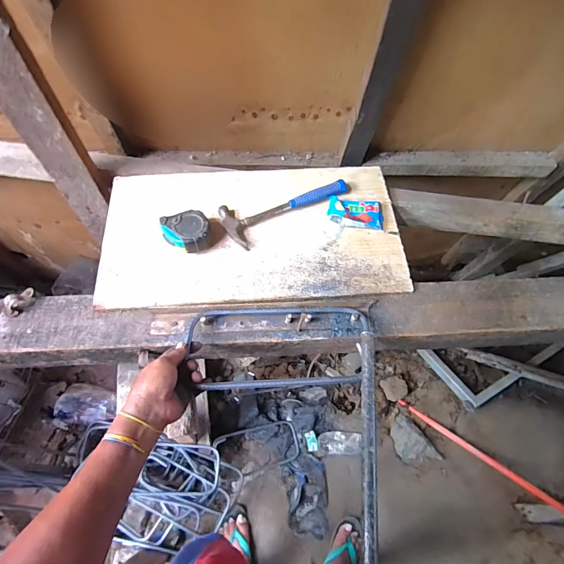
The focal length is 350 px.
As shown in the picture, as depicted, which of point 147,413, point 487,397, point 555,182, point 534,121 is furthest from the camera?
point 487,397

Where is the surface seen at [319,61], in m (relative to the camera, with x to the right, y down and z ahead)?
(0.080, -0.464, 0.736)

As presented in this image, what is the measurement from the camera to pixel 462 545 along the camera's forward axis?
1132mm

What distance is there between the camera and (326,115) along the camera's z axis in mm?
844

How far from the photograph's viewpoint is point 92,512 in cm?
36.6

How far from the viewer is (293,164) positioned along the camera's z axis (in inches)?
36.66

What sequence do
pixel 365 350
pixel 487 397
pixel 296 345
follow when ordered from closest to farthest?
pixel 365 350, pixel 296 345, pixel 487 397

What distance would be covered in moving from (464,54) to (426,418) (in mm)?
1180

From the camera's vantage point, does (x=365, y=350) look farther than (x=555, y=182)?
No

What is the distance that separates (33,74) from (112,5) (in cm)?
21.7

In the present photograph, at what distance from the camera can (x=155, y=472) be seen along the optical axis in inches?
45.78

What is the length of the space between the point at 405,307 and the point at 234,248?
34.1 centimetres

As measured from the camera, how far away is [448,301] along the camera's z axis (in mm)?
657

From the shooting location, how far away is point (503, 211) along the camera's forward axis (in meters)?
0.768

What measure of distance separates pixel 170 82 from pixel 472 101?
71.5 cm

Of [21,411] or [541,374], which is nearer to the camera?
[21,411]

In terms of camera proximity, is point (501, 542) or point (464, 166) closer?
point (464, 166)

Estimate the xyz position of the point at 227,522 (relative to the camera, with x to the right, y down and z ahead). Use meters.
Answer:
(-0.176, 0.778, 1.131)

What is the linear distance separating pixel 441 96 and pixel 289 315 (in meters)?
0.668

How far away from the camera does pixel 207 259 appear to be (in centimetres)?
66.0

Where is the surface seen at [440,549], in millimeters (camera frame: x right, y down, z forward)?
(515, 872, 1140)

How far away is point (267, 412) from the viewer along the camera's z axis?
135.7cm

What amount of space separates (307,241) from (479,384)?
3.730 feet
